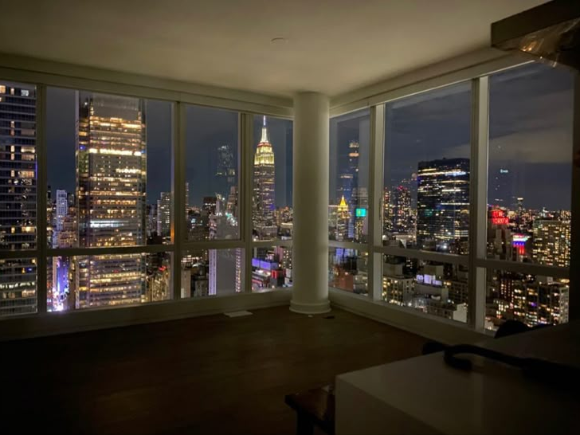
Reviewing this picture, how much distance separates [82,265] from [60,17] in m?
2.66

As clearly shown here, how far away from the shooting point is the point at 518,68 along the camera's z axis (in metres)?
3.69

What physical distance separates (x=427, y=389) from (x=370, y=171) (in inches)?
176

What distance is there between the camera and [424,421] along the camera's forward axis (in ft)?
2.40

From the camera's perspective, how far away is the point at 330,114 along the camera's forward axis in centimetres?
576

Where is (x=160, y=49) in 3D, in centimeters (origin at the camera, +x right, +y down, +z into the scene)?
(-125, -162, 390)

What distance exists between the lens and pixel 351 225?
18.5 ft

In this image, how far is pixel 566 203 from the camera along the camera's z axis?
131 inches

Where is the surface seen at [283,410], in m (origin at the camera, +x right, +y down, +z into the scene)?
(-0.05, 1.31, 2.74)

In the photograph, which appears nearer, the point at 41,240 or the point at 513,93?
the point at 513,93

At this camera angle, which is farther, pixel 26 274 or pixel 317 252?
pixel 317 252

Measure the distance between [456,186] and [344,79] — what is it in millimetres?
1810

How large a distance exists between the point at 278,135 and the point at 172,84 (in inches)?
66.2

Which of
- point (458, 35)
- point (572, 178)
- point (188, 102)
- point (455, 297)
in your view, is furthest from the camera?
point (188, 102)

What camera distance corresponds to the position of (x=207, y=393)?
2.99m

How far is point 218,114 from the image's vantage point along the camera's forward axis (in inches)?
217

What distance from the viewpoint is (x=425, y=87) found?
14.6 feet

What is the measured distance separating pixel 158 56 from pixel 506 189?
3.66 m

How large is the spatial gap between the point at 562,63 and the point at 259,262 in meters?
4.68

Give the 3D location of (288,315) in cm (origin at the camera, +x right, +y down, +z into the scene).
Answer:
(-3, 128, 525)

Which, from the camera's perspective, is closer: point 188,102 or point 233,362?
point 233,362

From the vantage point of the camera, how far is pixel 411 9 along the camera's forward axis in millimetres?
3033

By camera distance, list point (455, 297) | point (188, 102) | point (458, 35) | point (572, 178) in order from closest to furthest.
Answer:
point (572, 178), point (458, 35), point (455, 297), point (188, 102)
